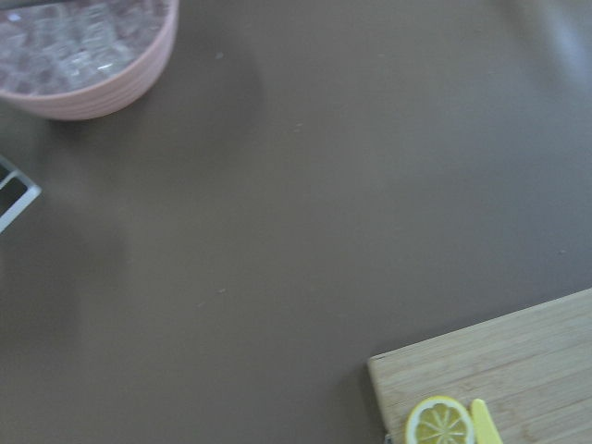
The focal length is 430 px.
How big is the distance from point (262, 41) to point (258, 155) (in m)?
0.139

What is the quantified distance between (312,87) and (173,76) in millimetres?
148

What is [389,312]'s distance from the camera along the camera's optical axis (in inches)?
15.67

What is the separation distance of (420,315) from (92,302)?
0.299 meters

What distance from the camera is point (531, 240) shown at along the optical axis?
1.400ft

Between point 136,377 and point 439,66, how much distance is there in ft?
1.455

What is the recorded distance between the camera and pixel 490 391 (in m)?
0.366

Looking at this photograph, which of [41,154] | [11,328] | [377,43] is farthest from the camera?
[377,43]

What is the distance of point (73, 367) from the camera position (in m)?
0.370

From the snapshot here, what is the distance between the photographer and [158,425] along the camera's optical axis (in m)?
0.360

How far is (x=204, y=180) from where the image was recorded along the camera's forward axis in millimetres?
426

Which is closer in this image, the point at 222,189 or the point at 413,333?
the point at 413,333

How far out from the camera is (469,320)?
1.312 feet

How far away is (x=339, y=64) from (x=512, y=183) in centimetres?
22.3

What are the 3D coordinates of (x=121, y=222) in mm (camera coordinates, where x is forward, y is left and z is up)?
(409, 166, 2)

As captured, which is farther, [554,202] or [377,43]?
[377,43]

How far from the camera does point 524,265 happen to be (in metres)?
0.419

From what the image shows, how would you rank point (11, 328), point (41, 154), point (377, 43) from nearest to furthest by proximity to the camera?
point (11, 328) < point (41, 154) < point (377, 43)

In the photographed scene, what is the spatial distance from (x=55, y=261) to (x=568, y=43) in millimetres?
603

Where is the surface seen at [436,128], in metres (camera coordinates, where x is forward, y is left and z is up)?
(0.457, -0.148, 0.102)

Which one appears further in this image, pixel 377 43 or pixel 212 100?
pixel 377 43

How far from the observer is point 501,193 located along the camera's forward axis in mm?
440

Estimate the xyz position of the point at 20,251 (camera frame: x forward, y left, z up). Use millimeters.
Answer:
(396, 255, -25)
